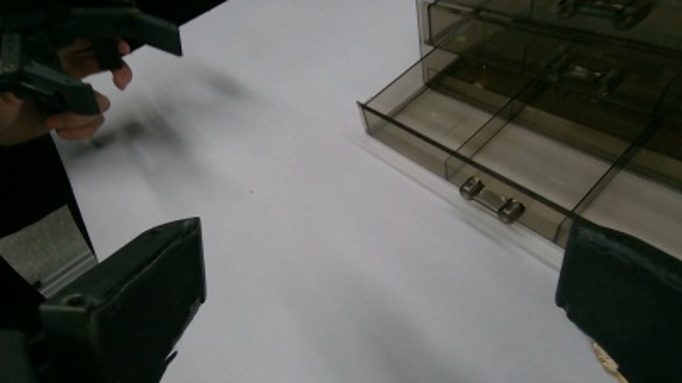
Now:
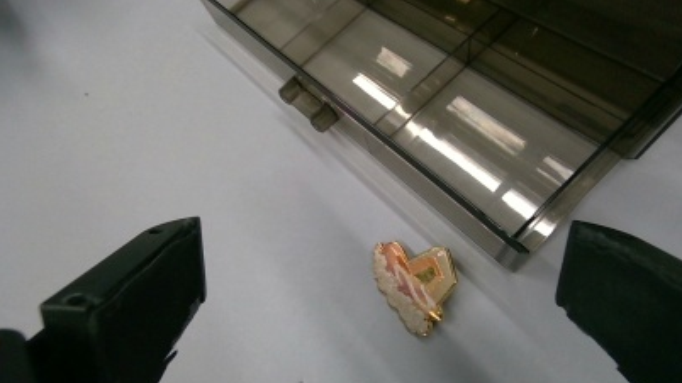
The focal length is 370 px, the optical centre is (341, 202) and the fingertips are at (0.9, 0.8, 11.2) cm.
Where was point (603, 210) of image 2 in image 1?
out of view
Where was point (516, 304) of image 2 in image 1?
out of view
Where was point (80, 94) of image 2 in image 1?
[245, 191]
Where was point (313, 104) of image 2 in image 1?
[497, 200]
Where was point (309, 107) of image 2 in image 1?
[496, 202]
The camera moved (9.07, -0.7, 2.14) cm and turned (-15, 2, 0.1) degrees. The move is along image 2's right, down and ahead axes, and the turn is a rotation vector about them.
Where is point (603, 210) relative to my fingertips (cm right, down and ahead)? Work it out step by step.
Same point in image 1: out of view, so can't triangulate
Estimated depth ≈ 14.0 cm
Right of the camera = (x - centre x) * depth / focal length = (603 - 341) * 14.0 / 370 = 9.9 cm
Down from the camera = (y - centre y) * depth / focal length = (210 - 202) * 14.0 / 370 = 0.3 cm
From the fingertips = (right, down, depth) - fingertips = (9.9, 0.3, 14.0) - (0.9, 0.8, 11.2) = (9.0, -0.5, 2.8) cm
Between the fingers? no
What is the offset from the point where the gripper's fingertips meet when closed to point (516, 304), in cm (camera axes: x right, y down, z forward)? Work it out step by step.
Same point in image 1: out of view, so can't triangulate
Estimated depth ≈ 13.5 cm
Right of the camera = (x - centre x) * depth / focal length = (516 - 341) * 13.5 / 370 = 6.4 cm
Down from the camera = (y - centre y) * depth / focal length = (304 - 202) * 13.5 / 370 = 3.7 cm
From the fingertips = (right, down, depth) - fingertips = (6.4, 3.7, 13.5) - (0.9, 0.8, 11.2) = (5.5, 2.9, 2.3) cm
Between the fingers? no
